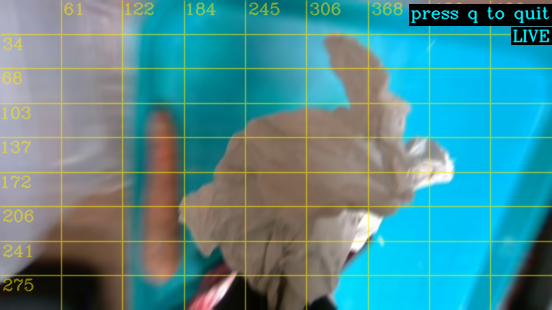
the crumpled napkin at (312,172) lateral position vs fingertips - 10 mm right
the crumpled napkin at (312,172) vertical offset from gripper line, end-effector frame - 36 mm up
